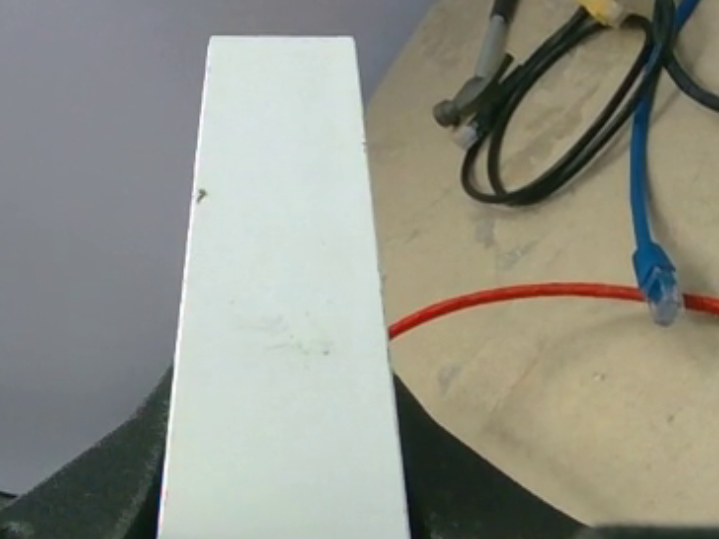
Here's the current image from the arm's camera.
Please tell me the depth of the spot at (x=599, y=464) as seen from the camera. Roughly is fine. It's 13 in away.
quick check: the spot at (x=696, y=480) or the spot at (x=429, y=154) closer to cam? The spot at (x=696, y=480) is in front.
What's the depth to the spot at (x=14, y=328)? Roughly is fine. 28 in or so.
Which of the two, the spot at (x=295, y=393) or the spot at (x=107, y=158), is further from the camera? It would be the spot at (x=107, y=158).
